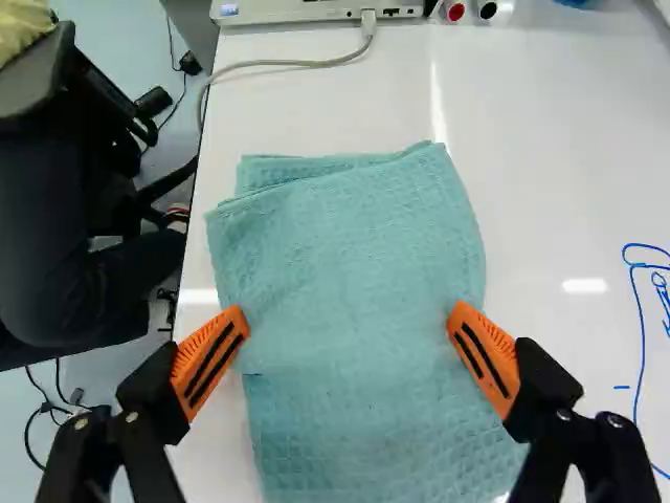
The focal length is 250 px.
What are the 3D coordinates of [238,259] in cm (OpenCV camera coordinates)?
(-7.1, -0.2, 16.9)

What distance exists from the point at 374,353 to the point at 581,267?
171 millimetres

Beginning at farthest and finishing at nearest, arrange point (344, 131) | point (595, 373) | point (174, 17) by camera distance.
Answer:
point (174, 17)
point (344, 131)
point (595, 373)

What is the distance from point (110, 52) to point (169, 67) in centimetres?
42.3

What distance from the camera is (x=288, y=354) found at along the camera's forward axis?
15.3cm

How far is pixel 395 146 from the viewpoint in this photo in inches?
8.41

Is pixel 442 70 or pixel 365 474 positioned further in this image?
pixel 442 70

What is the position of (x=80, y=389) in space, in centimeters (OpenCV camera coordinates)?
(-91.9, 44.4, 84.4)

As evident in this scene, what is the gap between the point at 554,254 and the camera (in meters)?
0.187

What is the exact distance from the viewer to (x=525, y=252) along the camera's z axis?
0.614 ft

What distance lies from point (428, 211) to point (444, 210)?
0.040ft

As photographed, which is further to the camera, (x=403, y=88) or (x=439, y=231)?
(x=403, y=88)

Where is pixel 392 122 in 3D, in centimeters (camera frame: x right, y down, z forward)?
(4.3, -12.4, 22.1)

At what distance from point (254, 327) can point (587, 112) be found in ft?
1.139

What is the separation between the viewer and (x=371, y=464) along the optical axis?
0.467 ft

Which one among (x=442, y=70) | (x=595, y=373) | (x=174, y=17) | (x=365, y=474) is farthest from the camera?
(x=174, y=17)

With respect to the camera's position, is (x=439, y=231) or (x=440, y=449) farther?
(x=439, y=231)

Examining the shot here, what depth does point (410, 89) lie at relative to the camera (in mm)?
233

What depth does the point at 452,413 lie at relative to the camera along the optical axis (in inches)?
5.78

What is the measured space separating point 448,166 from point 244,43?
24.1cm

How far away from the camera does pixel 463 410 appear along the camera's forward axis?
0.482 feet

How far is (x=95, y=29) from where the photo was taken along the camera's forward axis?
142.3 cm
